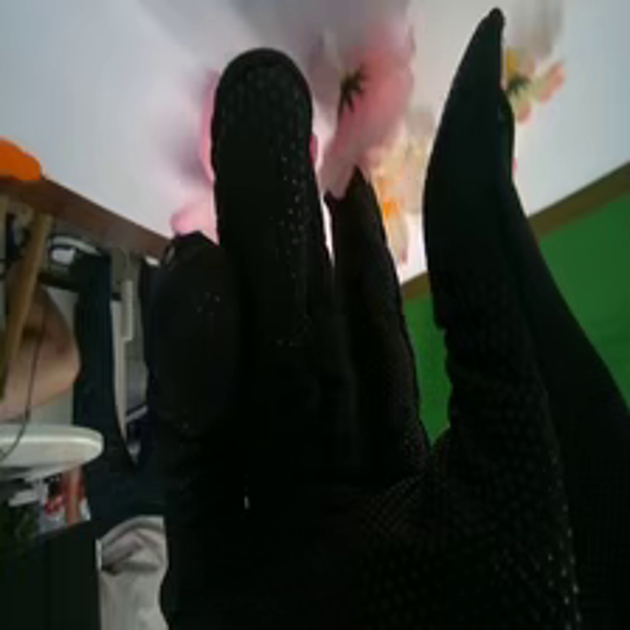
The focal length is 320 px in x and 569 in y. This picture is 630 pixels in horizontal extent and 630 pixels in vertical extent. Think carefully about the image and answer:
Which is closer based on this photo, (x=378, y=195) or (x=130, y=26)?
(x=130, y=26)

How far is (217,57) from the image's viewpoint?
0.130 meters

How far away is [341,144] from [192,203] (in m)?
0.100

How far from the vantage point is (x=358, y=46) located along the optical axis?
0.449 feet

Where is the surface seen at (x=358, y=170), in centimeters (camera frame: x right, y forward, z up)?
(1.7, 13.1, 3.3)

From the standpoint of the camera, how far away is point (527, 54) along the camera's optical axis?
15.6 centimetres

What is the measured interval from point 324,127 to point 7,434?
0.575 metres

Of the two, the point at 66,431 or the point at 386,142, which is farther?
the point at 66,431

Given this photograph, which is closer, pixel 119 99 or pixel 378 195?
pixel 119 99

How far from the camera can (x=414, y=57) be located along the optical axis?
0.477ft

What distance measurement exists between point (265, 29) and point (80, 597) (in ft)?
2.778

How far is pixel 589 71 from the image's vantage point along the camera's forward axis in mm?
173

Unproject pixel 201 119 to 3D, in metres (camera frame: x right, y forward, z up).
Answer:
(-0.054, 0.146, 0.050)

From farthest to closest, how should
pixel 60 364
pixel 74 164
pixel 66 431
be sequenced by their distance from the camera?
pixel 60 364
pixel 66 431
pixel 74 164

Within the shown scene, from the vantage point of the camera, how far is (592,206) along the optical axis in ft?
0.992

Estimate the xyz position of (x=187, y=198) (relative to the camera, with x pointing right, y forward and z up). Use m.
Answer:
(-0.075, 0.182, 0.037)

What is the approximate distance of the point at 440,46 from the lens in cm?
14.3

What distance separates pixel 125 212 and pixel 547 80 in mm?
224

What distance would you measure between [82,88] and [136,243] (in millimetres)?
80

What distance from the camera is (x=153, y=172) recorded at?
0.164 metres

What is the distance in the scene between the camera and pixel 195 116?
14.6cm

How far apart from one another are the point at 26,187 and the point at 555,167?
33.3 cm

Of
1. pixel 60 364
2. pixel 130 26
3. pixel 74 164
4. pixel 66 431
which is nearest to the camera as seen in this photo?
pixel 130 26
